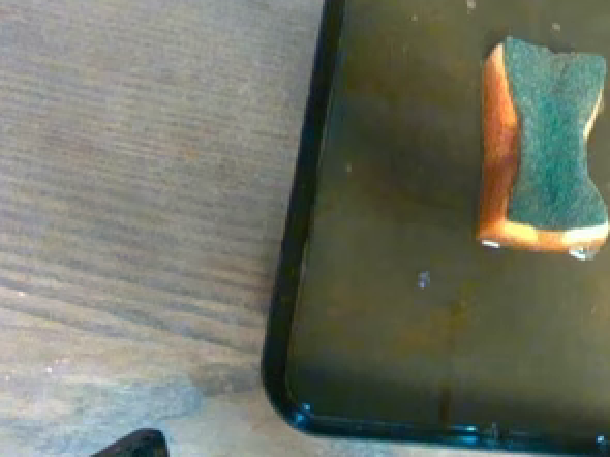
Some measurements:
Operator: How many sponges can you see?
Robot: I can see one sponge.
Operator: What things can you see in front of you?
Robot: A sponge, a dark tray, a wooden surface
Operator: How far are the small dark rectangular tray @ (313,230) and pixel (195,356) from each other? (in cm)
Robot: 6.9 centimetres
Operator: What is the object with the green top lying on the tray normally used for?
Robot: Scrubbing and cleaning dishes
